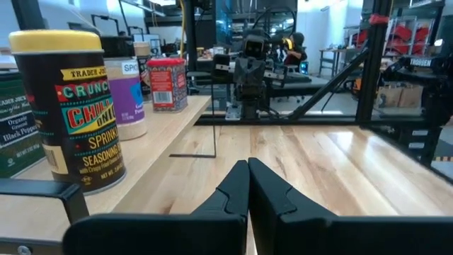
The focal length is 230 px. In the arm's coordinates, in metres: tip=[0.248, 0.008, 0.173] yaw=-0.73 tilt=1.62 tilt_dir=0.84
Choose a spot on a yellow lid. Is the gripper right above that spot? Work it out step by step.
Yellow lid: at (30, 41)
Where the gripper would land: below the image
Error right in the image ≈ -0.122 m
Error up in the image ≈ 0.042 m
Image right, in the arm's axes = (cos(yaw), sin(yaw)) = (cos(-0.73), sin(-0.73)) = (0.745, -0.667)
Image up, in the arm's axes = (-sin(yaw), cos(yaw)) = (0.667, 0.745)
Move = error right · image right + error up · image up = -0.122 · (0.745, -0.667) + 0.042 · (0.667, 0.745) = (-0.063, 0.113) m
Target = tip + move = (0.248, 0.008) + (-0.063, 0.113) = (0.185, 0.121) m
Length of the move = √((-0.063)² + 0.113²) = 0.129 m
Lined up (within 0.02 m)? 0.129 ≥ 0.02, so no
